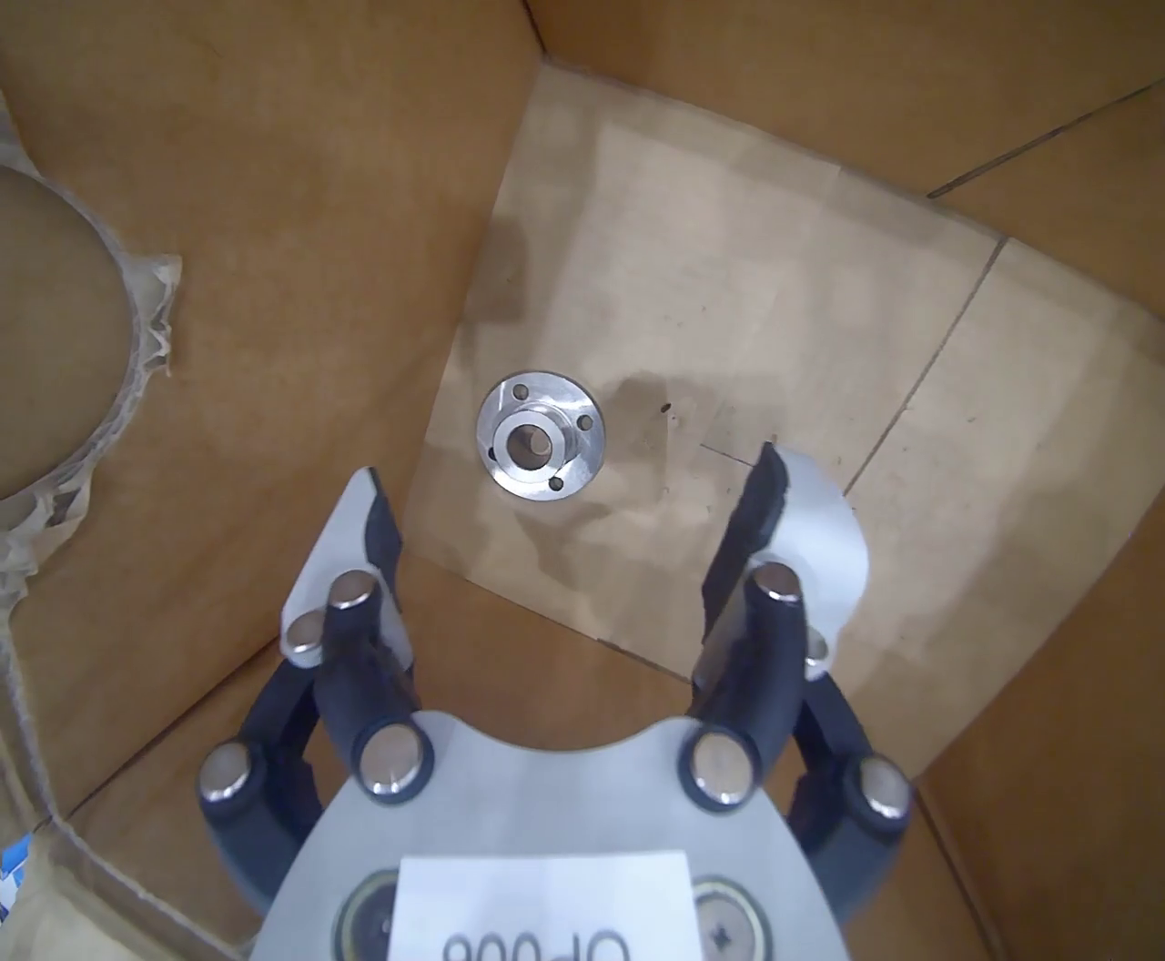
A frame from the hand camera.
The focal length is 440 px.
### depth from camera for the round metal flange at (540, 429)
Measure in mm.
~182mm

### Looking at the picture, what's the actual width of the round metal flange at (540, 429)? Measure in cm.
~5.5cm

